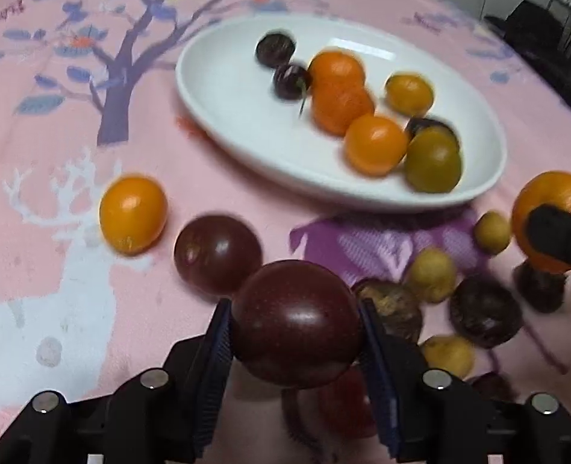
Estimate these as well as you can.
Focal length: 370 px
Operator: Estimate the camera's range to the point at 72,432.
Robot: The point at 72,432 appears at a camera distance of 65 mm.
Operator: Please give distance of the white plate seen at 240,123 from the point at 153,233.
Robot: The straight-line distance between the white plate seen at 240,123 and the point at 153,233 is 108 mm.
